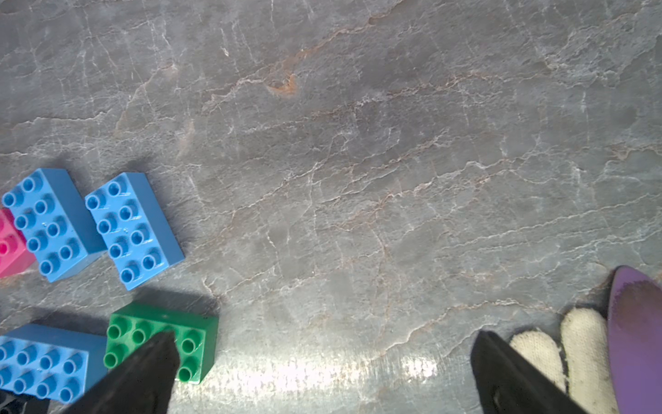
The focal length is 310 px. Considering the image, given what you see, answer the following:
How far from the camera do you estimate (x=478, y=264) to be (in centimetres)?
20.2

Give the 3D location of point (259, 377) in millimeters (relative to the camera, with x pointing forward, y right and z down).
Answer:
(213, -48, 104)

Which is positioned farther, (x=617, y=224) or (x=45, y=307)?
(x=45, y=307)

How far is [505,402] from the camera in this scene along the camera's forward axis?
0.091 m

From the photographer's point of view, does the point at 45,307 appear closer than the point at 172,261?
No

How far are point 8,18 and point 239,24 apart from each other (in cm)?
17.4

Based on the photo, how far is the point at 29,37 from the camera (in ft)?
0.676

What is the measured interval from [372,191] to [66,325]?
233 mm

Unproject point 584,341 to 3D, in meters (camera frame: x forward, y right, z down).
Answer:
(0.196, 0.151, 0.074)

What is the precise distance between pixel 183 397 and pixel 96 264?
0.345 feet

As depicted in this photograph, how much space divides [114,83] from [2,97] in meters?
0.087

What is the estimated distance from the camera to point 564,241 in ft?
0.651

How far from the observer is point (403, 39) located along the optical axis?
19.4 centimetres

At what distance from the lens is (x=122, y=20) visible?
20.2cm

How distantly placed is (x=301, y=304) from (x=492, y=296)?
0.121 meters

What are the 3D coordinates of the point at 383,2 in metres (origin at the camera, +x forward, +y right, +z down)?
(0.193, 0.035, -0.126)

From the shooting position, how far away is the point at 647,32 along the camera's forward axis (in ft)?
0.616

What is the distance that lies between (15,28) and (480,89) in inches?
12.96

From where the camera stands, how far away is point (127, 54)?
0.204 metres

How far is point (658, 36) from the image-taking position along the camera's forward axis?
18.8cm

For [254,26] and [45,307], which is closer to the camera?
[254,26]
